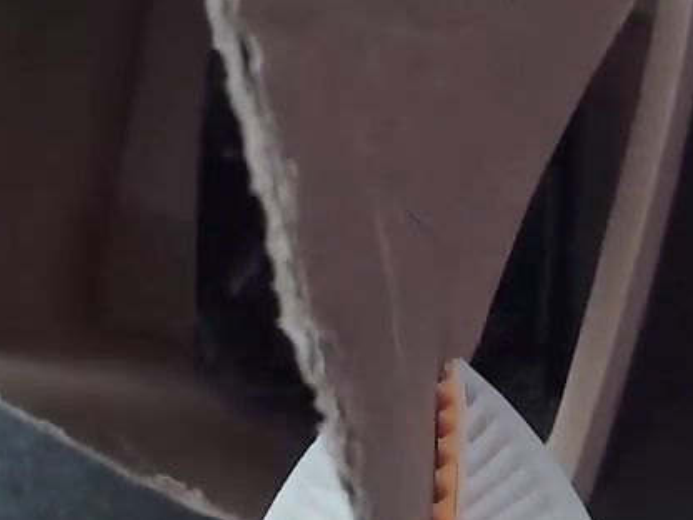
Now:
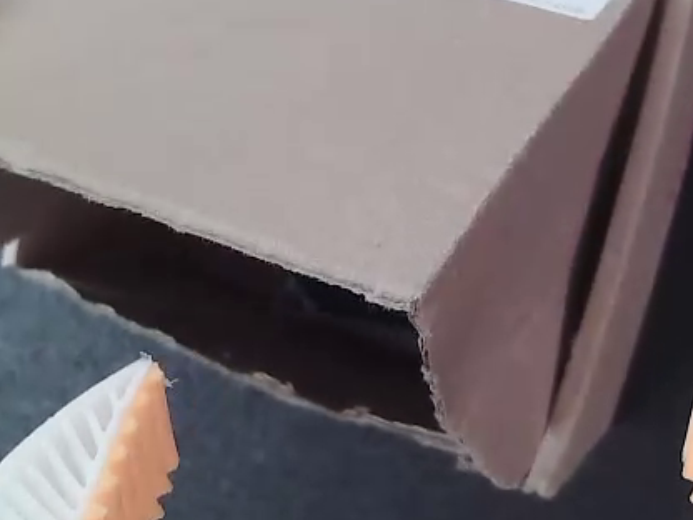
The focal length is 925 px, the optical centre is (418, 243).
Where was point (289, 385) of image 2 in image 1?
[197, 492]
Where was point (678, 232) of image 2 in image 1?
[674, 272]
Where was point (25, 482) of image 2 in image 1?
on the gripper
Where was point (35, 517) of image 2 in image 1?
on the gripper
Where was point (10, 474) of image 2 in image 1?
on the gripper
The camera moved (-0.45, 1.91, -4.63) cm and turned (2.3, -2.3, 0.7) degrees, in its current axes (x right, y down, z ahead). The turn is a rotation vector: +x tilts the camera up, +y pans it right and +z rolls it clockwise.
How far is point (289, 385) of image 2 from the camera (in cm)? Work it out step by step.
In image 1: (197, 492)
Lens distortion: too large to triangulate
Depth by eye ≈ 20.6 cm
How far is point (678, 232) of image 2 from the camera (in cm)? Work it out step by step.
In image 1: (674, 272)
Lens distortion: too large to triangulate
Depth by eye ≈ 27.3 cm
